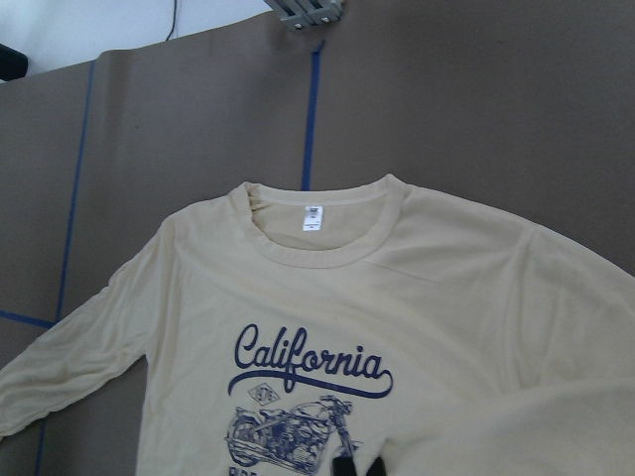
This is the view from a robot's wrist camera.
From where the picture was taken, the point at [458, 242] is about 39 cm away.
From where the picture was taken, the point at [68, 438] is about 60 cm away.
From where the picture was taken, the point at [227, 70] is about 55 cm away.
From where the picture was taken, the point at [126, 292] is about 59 cm away.
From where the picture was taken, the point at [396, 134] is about 43 cm away.
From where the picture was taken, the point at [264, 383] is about 46 cm away.
